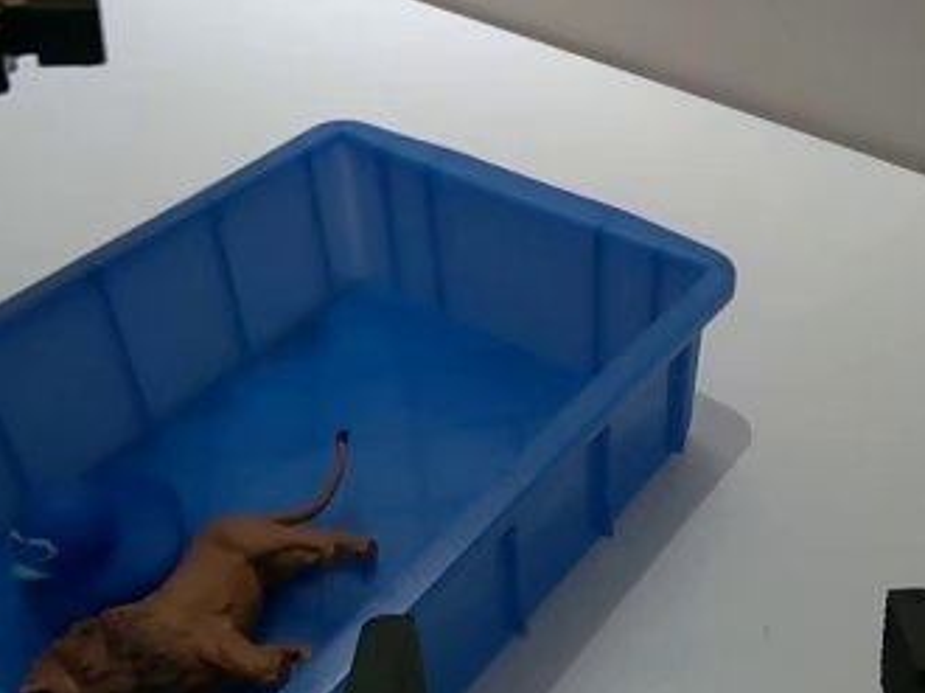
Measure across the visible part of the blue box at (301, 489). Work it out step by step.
Actual size ≈ 17.9 cm
Endpoints: (71, 266), (484, 666)
Size in pixels = √((484 − 71)² + (666 − 266)²) = 575 px
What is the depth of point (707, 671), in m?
0.33
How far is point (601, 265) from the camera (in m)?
0.39
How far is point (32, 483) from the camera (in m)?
0.35
